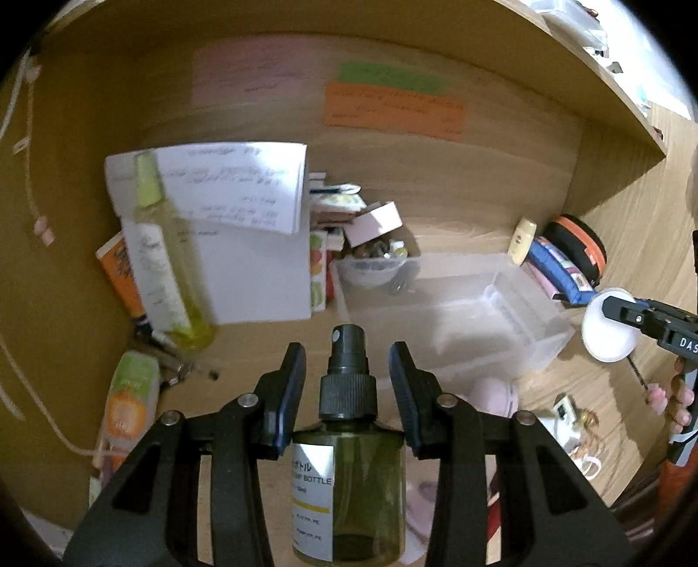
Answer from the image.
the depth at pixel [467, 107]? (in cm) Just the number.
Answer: 31.5
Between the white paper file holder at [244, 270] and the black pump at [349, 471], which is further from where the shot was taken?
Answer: white paper file holder
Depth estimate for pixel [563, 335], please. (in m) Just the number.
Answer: 0.225
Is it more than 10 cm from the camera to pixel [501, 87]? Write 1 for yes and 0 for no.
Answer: 1
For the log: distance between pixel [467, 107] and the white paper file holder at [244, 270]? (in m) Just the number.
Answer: 0.386
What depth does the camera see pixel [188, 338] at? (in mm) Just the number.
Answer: 258
